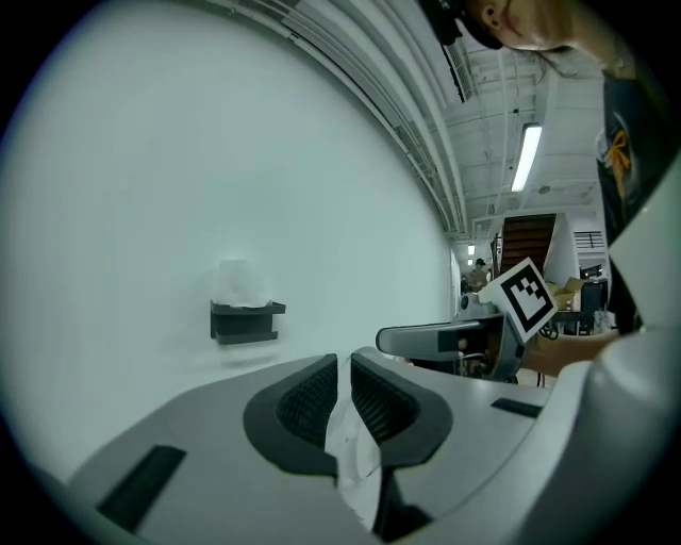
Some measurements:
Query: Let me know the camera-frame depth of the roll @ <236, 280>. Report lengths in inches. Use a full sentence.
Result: The camera is separated from the roll @ <236, 280> by 12.4 inches.
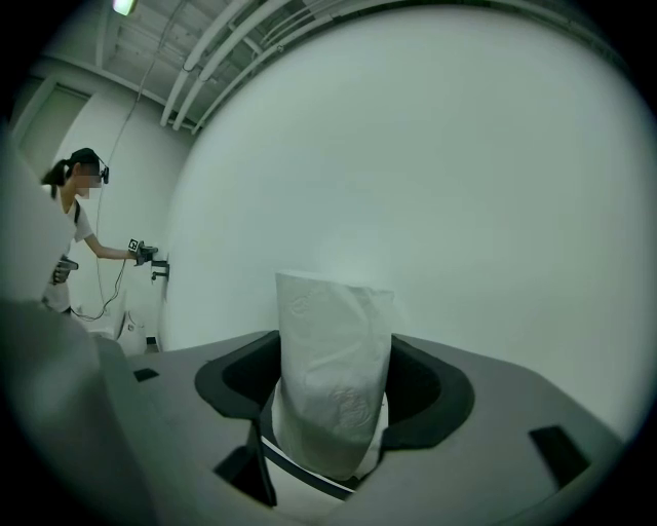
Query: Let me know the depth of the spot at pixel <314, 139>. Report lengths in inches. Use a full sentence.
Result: The camera is separated from the spot at pixel <314, 139> by 8.6 inches.
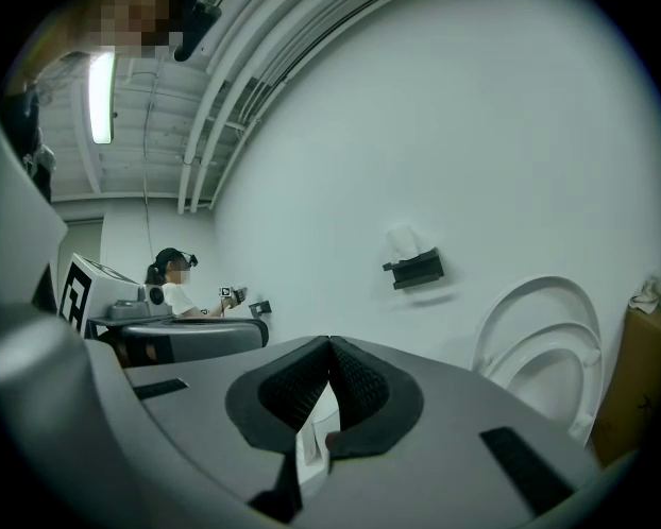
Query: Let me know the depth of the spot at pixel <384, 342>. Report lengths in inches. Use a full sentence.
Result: The camera is separated from the spot at pixel <384, 342> by 24.6 inches.
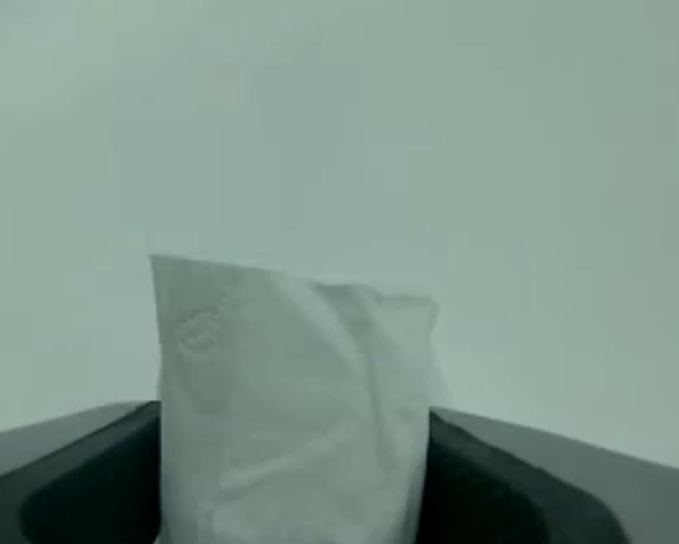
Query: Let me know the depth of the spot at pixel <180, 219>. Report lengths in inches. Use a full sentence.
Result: The camera is separated from the spot at pixel <180, 219> by 14.7 inches.
